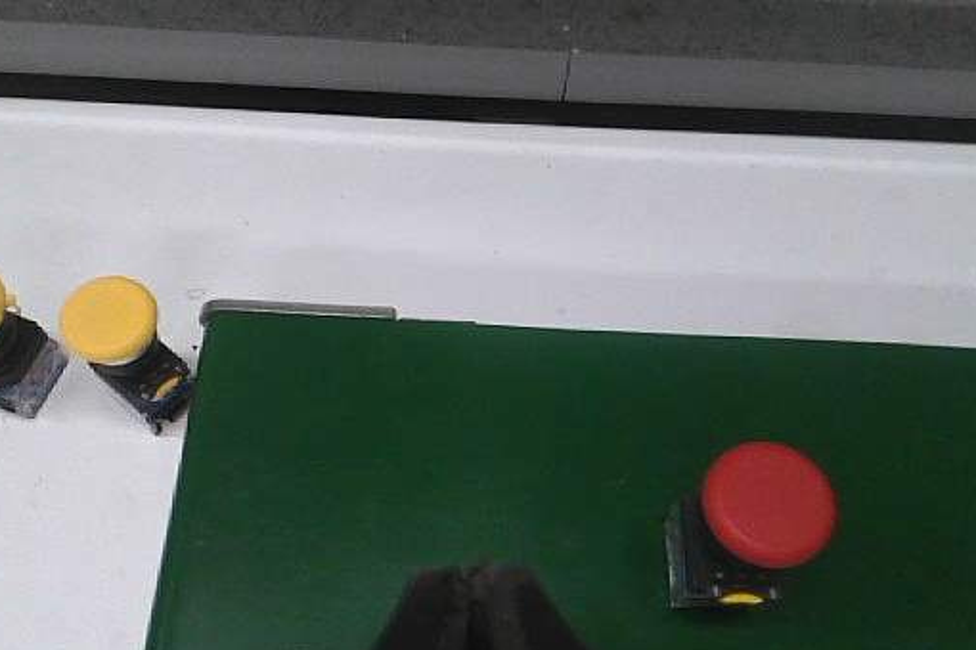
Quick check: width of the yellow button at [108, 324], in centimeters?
I'd put it at 3.6 cm.

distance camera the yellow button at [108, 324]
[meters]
Maybe 0.368 m.

